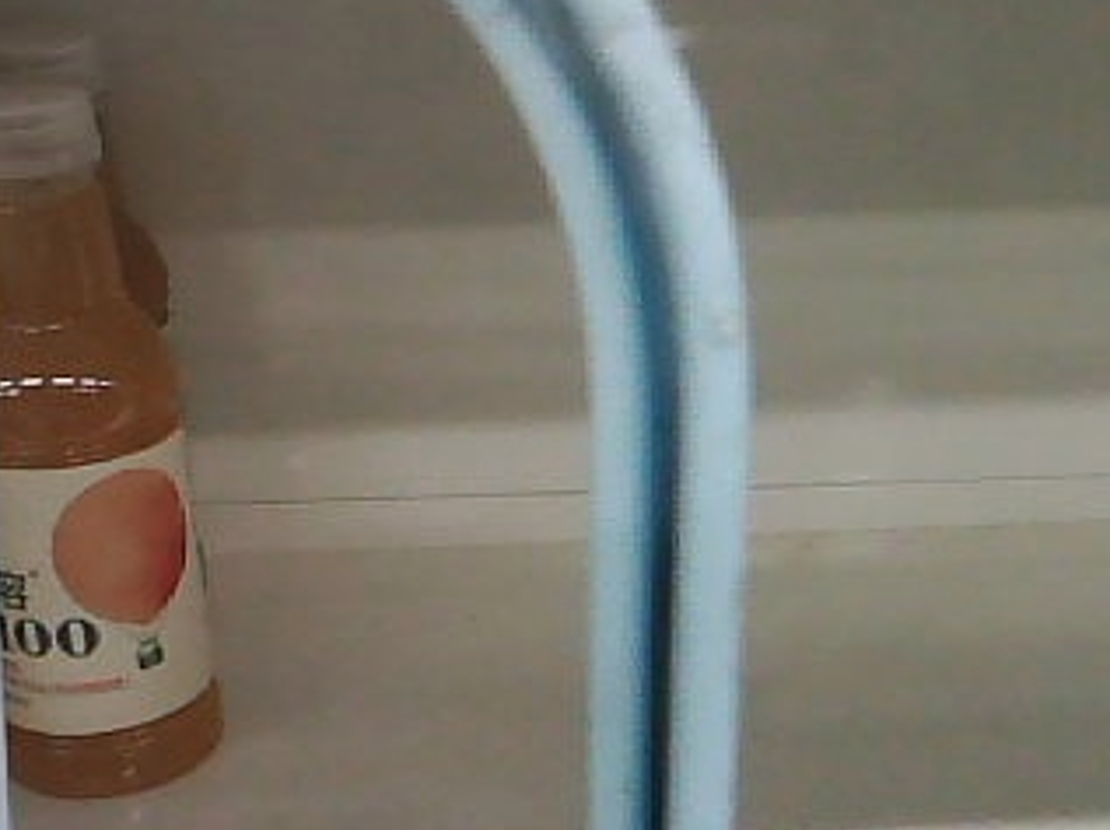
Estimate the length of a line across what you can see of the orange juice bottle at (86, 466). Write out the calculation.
Actual size ≈ 20.8 cm
Opposite edges: (45, 87), (122, 794)
Apparent size = √((122 - 45)² + (794 - 87)²) = 711 px
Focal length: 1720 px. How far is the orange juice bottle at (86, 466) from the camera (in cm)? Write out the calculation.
Depth = focal length · actual size / apparent size = 1720 · 20.8 / 711 = 50.3 cm
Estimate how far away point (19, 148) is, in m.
0.471
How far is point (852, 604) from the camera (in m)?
0.604
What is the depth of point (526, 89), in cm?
9.2
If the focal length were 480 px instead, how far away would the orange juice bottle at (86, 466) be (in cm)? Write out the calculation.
Depth = focal length · actual size / apparent size = 480 · 20.8 / 711 = 14.0 cm
